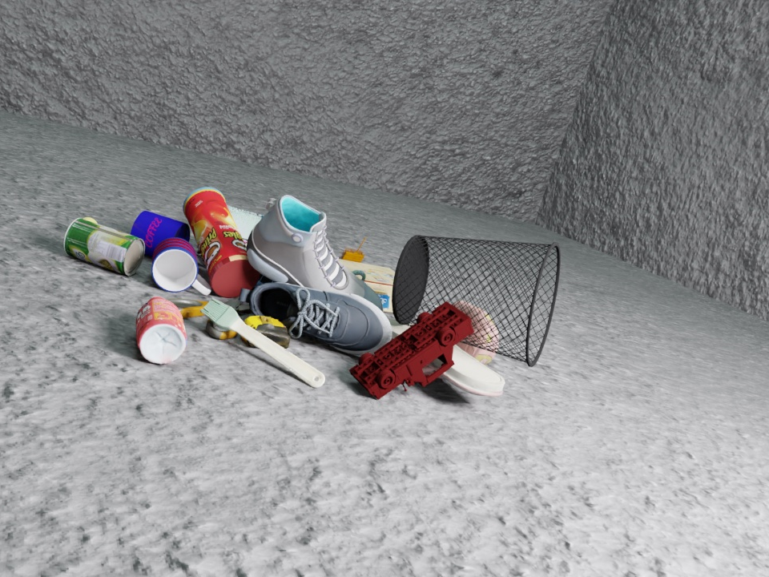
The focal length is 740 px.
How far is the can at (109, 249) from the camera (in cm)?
123.4
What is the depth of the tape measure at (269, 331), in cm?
107.2
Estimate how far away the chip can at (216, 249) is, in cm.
129.3
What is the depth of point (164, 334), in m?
0.932
